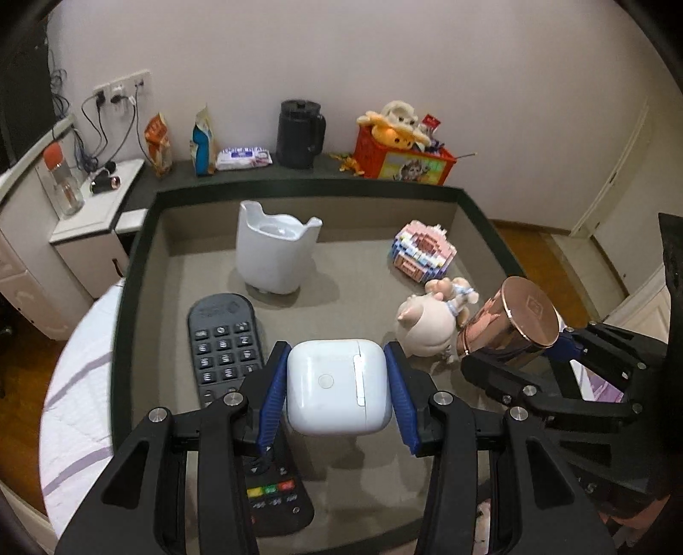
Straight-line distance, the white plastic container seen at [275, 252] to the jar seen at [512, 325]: fourteen centimetres.
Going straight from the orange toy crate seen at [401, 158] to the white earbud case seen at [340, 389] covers eighty-six centimetres.
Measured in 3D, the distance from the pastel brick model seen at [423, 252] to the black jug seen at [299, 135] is seventy-one centimetres.
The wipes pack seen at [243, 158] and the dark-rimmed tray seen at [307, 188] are seventy-five centimetres apart.
